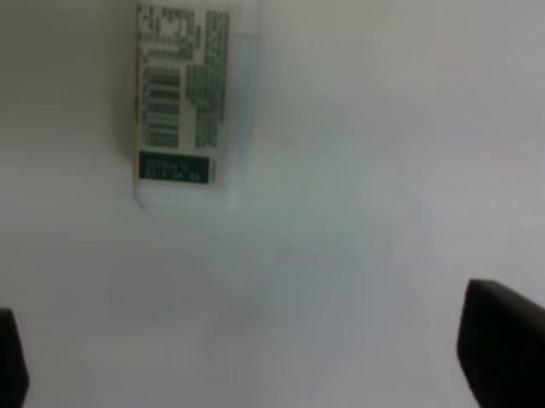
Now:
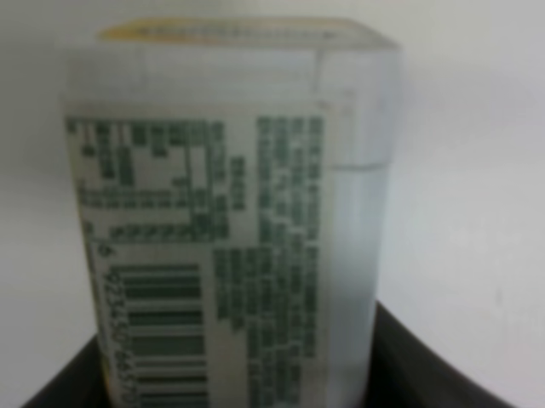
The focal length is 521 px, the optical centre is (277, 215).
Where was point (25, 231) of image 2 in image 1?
[15, 135]
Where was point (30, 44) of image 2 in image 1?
out of view
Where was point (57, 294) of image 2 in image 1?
[45, 189]
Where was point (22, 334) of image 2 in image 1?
[18, 226]
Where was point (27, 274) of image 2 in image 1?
[19, 172]
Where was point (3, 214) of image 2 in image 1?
out of view
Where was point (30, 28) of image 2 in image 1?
out of view
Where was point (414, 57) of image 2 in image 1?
out of view
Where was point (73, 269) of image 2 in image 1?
[57, 166]
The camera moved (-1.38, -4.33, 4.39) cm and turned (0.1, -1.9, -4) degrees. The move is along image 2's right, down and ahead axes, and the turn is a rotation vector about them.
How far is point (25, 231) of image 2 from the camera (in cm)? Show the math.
Same point in image 1: (15, 135)
Lens distortion: small
Corrected for the turn = (15, 135) rotated by (-0.1, 1.9, 4) degrees = (42, 120)
Disparity in y = 120 − 231 = -111 px
Pixels from centre = 120 − 215 = -95 px
Depth = (focal length × move down − pixels from centre × move ahead) ÷ disparity = (521 × (-4.33) − (-95) × 4.39) ÷ (-111) = (-2255.93 − (-417.05)) ÷ (-111) = -1838.88 ÷ (-111) = 16.6 cm
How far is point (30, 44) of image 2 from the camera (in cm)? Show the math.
Same point in image 1: out of view, so can't triangulate
Depth ≈ 14.9 cm
